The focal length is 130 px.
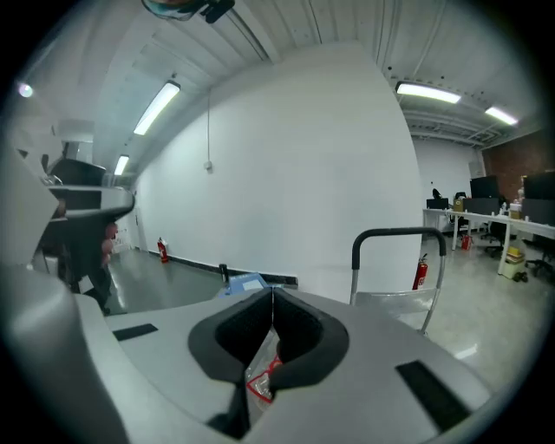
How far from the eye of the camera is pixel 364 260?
0.84m

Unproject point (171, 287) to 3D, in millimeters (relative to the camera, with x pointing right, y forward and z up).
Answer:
(-1111, 1082, -675)

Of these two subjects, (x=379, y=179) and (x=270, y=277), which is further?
(x=270, y=277)

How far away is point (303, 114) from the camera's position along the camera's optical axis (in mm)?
861

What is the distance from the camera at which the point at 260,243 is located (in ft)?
3.80

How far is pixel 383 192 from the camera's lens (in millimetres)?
748

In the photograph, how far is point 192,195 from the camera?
4.730 ft

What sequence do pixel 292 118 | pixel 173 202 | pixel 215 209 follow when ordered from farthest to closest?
pixel 173 202 → pixel 215 209 → pixel 292 118

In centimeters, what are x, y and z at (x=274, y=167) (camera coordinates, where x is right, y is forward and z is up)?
(-1.7, 101.6, 45.4)

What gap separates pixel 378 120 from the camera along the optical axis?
669 millimetres

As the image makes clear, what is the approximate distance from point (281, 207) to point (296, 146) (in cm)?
50.3

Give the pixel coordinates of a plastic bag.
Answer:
[261, 378]

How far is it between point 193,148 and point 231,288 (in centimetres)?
165.7

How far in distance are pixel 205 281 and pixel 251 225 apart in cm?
81.2

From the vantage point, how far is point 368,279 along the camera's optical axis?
0.84 metres

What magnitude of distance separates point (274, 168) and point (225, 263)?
1093mm

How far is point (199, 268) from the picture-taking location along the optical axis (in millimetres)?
1551

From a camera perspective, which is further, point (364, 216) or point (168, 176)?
point (168, 176)
